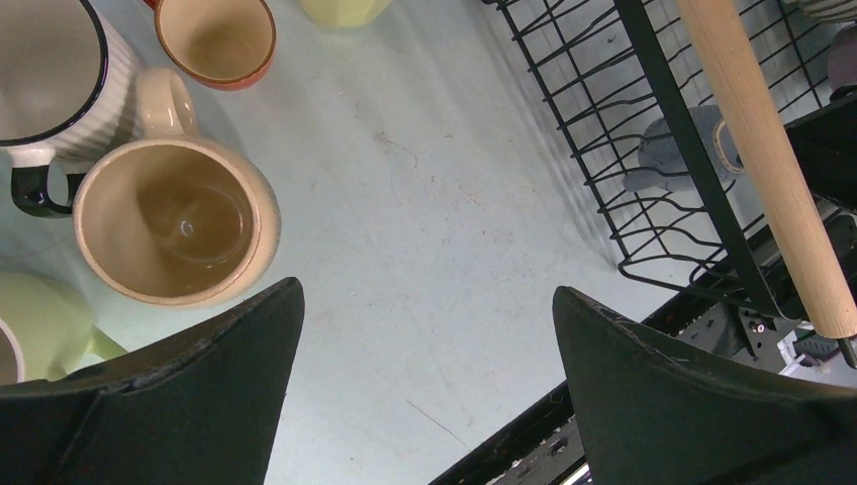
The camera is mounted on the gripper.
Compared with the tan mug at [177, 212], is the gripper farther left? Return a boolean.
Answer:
False
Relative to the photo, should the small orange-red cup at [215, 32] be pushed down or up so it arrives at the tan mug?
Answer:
down
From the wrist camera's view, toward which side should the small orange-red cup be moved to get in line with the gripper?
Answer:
right
